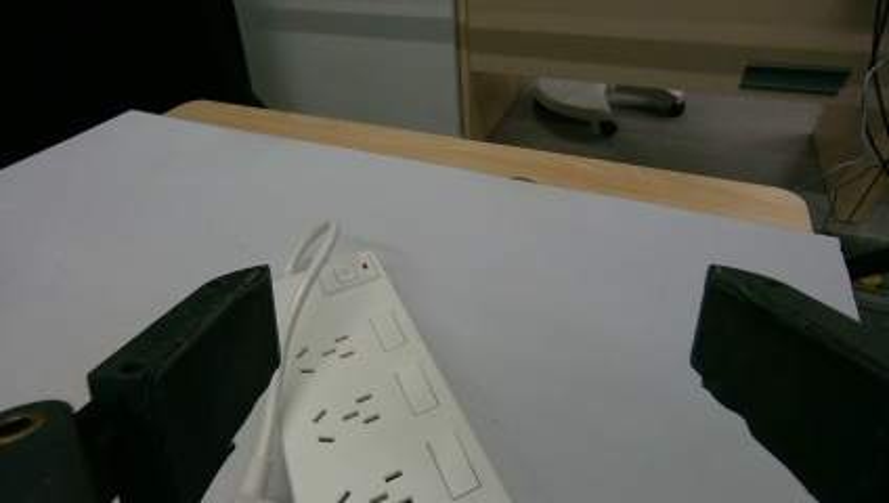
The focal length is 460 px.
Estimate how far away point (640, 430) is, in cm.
23.7
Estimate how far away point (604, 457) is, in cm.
22.7
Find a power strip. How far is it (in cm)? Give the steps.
Pixel: (380, 443)
Edge pixels: (286, 454), (437, 371)
Size in the image = √((437 - 286)² + (454 - 371)²) = 172 px
True size ≈ 8.3 cm
Depth = focal length · true size / size in the image = 460 · 8.3 / 172 = 22.2 cm
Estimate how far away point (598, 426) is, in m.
0.24
